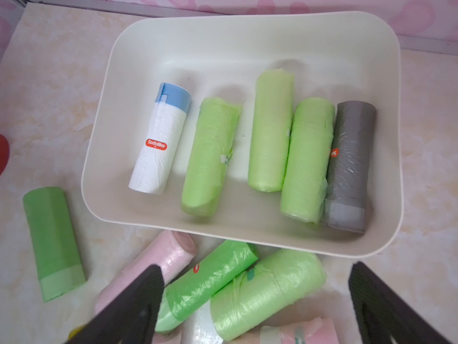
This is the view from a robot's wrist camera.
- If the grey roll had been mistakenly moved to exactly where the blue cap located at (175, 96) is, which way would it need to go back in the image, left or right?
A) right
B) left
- A
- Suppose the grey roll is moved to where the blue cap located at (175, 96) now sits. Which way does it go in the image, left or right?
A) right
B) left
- B
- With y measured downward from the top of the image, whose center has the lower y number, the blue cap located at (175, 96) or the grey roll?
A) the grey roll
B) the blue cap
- B
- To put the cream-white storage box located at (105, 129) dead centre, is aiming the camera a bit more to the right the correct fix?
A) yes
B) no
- B
